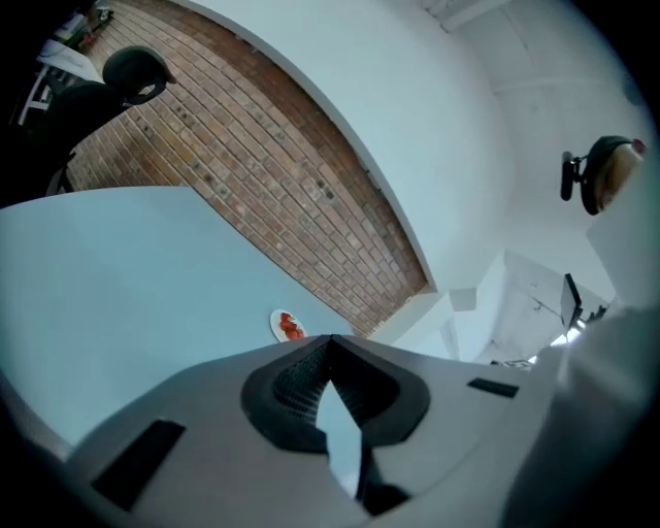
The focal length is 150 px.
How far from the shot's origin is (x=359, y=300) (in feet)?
3.407

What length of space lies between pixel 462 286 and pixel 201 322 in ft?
5.082

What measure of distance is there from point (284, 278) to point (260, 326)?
1.220ft

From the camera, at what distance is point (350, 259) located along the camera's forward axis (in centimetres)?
89.1

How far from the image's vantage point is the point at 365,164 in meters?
0.662

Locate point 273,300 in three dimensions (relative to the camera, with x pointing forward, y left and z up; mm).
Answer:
(520, 197, -138)

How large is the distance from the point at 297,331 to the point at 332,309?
565mm

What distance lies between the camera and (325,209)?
0.746m

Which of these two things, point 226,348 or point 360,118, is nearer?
point 226,348

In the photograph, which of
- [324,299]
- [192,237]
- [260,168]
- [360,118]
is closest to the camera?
[192,237]

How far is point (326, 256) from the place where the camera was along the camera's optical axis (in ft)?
2.764

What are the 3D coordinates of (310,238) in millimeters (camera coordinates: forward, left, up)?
(781, 97, 116)

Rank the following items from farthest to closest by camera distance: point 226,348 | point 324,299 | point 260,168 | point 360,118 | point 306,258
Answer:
1. point 324,299
2. point 306,258
3. point 260,168
4. point 360,118
5. point 226,348

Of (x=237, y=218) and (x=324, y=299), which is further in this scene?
(x=324, y=299)

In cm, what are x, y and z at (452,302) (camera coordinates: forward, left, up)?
(109.4, -103.0, -34.9)

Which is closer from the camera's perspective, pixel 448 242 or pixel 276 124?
pixel 276 124

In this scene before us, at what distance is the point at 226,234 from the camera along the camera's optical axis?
1.822 ft

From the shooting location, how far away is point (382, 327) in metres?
1.203

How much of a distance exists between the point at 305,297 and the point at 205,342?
58.0 cm

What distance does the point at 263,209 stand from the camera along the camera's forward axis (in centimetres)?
66.5

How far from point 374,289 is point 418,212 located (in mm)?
561

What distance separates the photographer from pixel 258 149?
55.8cm

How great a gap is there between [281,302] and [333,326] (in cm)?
36.0
